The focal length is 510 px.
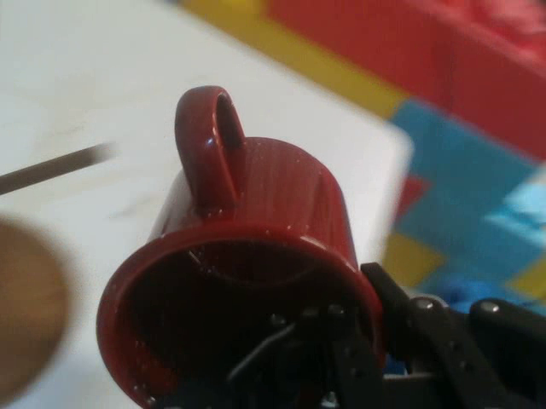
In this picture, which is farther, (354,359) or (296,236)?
(296,236)

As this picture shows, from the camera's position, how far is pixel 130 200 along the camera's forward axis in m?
0.46

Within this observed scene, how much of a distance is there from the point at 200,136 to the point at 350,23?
2.513 feet

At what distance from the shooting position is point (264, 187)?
0.512 ft

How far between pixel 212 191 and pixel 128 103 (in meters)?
0.43

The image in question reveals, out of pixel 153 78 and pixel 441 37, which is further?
pixel 441 37

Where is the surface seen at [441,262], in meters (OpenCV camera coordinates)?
(0.358, 0.125, 1.108)

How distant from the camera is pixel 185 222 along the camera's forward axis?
0.14m

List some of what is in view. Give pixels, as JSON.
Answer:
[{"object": "blurred peg", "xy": [52, 168]}, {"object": "red mug", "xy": [257, 248]}]

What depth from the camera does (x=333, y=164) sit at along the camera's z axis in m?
0.59

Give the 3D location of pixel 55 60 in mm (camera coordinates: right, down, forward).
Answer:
(-223, -147, 533)

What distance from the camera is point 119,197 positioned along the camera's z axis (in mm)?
462

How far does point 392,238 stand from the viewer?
1104 mm

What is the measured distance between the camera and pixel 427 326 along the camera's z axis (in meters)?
0.12

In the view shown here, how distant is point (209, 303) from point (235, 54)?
49.9 centimetres

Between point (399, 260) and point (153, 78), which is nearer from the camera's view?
point (153, 78)

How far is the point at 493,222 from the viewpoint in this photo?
39.18 inches

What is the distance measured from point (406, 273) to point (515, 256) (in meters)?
0.23
